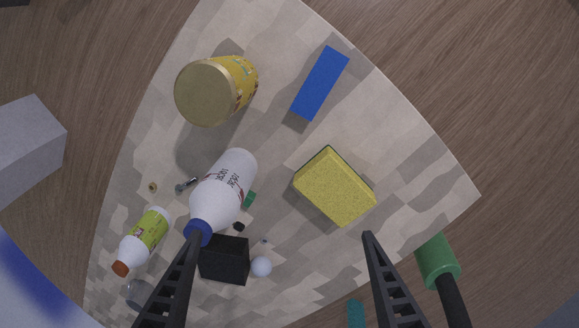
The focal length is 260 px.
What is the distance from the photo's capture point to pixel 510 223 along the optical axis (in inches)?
50.07

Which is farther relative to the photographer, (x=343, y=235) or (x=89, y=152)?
(x=89, y=152)

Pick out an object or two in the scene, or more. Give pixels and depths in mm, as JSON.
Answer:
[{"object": "nut", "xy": [265, 238], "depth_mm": 459}, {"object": "key", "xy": [238, 226], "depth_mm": 458}, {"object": "can", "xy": [214, 89], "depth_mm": 246}, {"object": "block", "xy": [319, 83], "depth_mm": 315}, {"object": "sponge", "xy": [334, 187], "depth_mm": 362}, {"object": "bottle", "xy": [221, 193], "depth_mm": 285}]

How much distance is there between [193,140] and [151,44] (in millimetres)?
999

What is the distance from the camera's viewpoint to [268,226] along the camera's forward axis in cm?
45.4

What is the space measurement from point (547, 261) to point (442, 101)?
2105mm

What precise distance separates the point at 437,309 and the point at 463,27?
2086 mm

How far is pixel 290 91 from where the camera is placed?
348 mm

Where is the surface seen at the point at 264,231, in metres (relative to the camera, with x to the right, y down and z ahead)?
(-0.046, 0.123, 0.460)

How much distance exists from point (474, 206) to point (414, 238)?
118.9 cm

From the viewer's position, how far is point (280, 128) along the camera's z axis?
37.3cm

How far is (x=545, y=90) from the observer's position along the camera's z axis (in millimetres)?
891

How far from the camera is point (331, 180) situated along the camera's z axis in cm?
35.8

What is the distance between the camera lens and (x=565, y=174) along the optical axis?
41.93 inches

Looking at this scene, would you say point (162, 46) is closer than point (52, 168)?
Yes

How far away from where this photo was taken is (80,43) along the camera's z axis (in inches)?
41.47

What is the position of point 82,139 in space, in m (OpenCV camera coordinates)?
(-1.385, -0.162, 1.334)

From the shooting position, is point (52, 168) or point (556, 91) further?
point (52, 168)
